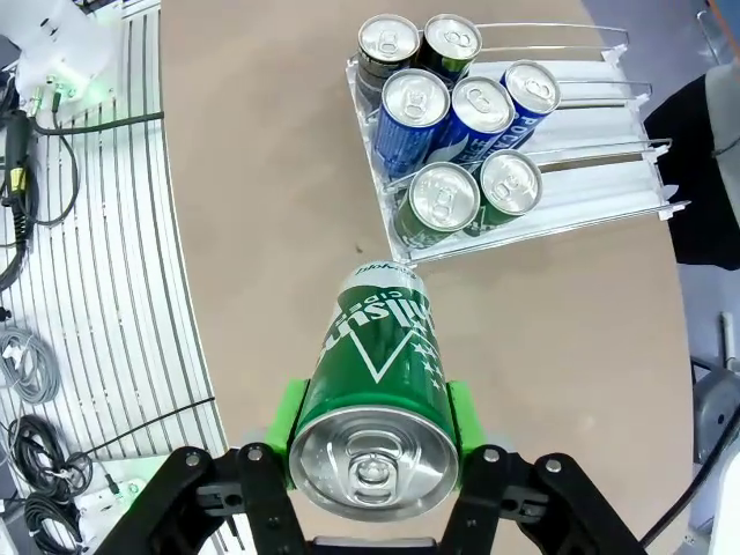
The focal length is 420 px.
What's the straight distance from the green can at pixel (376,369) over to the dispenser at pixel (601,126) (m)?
0.491 m
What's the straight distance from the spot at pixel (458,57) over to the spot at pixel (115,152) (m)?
0.530 m
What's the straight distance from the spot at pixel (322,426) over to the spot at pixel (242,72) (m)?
0.455 m
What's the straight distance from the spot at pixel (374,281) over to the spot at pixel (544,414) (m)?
0.354 m
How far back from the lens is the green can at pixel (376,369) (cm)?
11.4 cm
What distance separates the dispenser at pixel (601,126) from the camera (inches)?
17.2 in
